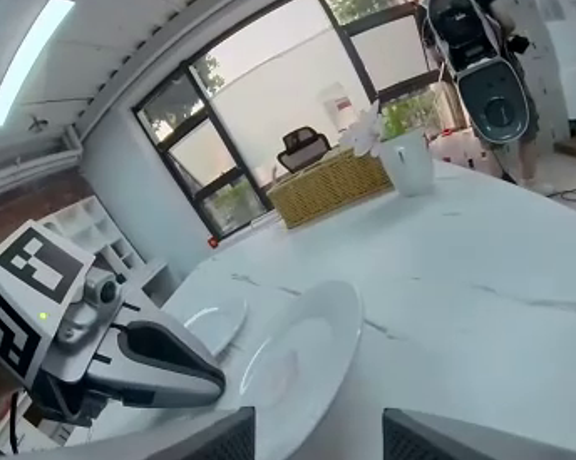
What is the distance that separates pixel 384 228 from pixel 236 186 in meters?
3.27

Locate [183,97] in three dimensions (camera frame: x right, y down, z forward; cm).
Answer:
(-133.5, -171.4, 311.8)

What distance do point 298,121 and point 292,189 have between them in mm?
2728

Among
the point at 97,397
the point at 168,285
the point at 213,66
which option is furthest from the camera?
the point at 168,285

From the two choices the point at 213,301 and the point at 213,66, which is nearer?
the point at 213,301

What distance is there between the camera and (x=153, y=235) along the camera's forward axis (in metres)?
3.49

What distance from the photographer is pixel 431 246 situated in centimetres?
22.4

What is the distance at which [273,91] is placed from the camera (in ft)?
9.60

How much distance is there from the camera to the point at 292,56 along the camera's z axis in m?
2.75

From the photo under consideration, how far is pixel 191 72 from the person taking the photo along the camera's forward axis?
296.7 centimetres

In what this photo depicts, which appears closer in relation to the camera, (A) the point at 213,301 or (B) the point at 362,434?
(B) the point at 362,434

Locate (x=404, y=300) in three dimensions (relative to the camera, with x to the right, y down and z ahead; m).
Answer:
(0.091, 0.053, 0.178)

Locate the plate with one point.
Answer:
(298, 357)

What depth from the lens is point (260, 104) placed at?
9.866 ft

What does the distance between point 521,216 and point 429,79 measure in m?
3.20

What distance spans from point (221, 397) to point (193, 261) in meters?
3.64

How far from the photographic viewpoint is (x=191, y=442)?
0.07 meters

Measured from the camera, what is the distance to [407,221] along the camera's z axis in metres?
0.30
